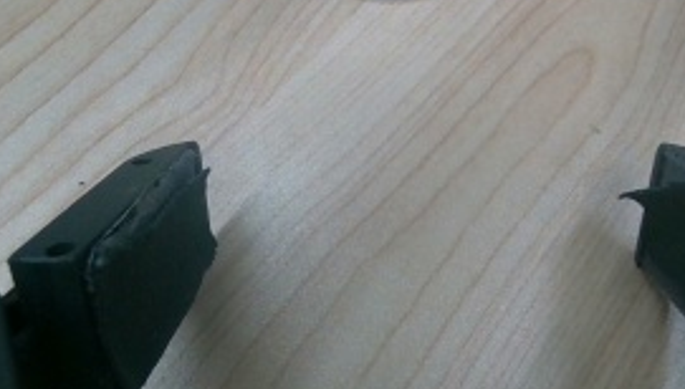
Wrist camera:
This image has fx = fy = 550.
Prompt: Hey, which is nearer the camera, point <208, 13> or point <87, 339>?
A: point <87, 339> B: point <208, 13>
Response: A

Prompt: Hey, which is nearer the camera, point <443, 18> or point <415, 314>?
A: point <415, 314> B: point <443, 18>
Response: A

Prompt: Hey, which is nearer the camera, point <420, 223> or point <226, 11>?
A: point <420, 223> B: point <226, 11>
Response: A

